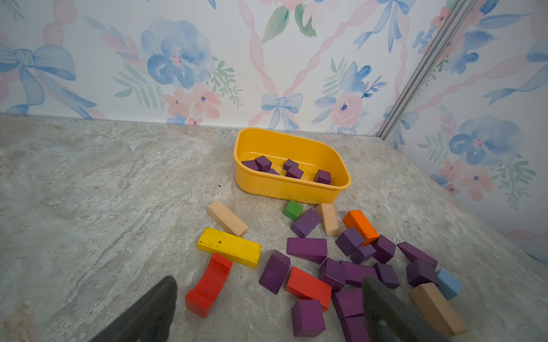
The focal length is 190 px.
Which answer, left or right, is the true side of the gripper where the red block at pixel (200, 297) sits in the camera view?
left
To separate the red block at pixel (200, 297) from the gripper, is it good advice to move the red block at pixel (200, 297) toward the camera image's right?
no
